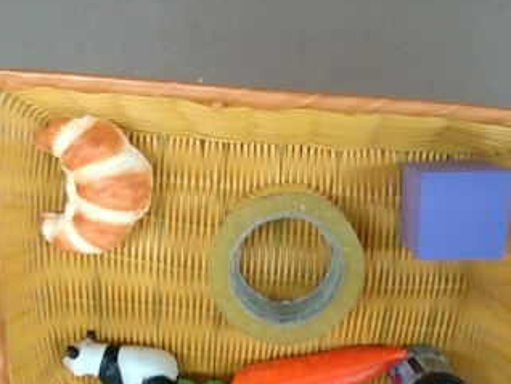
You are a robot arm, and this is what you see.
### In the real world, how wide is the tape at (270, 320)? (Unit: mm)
111 millimetres

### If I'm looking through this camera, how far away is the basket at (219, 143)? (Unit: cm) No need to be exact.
47 centimetres

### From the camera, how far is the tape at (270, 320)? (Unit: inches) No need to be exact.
18 inches

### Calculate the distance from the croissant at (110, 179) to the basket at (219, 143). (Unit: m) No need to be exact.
0.09 metres

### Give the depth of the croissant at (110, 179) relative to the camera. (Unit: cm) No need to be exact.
43 centimetres

